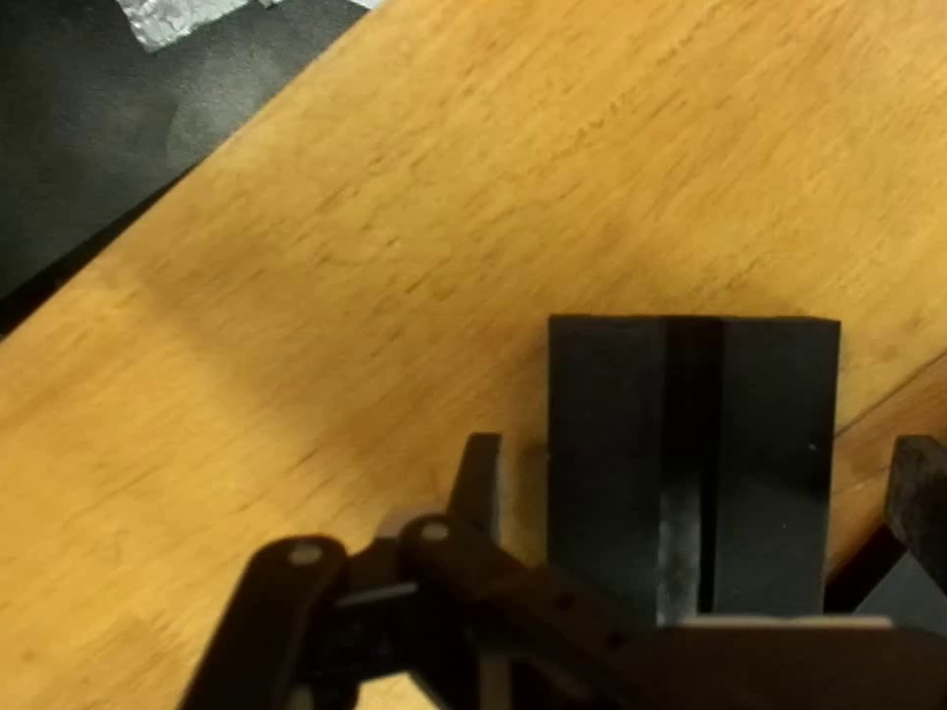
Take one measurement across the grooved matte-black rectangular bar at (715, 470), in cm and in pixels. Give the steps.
True size ≈ 6.1 cm
Edge pixels: (549, 468), (829, 472)
Apparent size = √((829 - 549)² + (472 - 468)²) = 280 px
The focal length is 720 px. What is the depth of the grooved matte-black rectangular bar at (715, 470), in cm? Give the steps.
Distance = focal length × true size / apparent size = 720 × 6.1 / 280 = 15.7 cm
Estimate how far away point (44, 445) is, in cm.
17.3
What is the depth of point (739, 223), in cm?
16.8
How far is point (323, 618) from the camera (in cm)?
9.7
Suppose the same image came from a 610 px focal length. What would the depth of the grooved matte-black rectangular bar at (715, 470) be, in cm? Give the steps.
Distance = focal length × true size / apparent size = 610 × 6.1 / 280 = 13.3 cm
